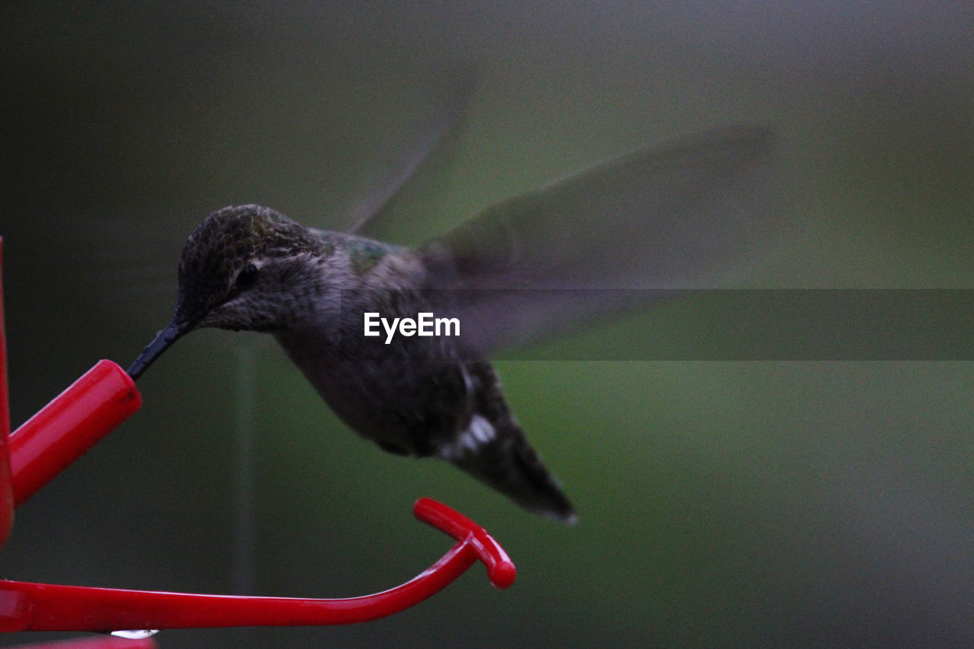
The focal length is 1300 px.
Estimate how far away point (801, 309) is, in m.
0.404
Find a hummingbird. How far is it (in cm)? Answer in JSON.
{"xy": [479, 281], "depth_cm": 27.8}
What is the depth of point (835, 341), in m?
0.412
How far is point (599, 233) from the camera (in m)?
0.257
